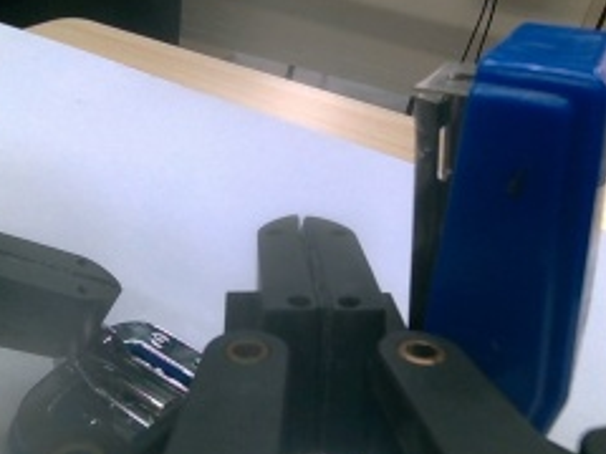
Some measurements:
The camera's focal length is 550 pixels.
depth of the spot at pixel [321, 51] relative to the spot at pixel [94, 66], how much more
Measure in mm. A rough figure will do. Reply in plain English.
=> Roughly 1072 mm.
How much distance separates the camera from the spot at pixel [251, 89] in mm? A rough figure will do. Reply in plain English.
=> Its depth is about 410 mm.
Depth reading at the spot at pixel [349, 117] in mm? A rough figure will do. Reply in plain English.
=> That's 393 mm.
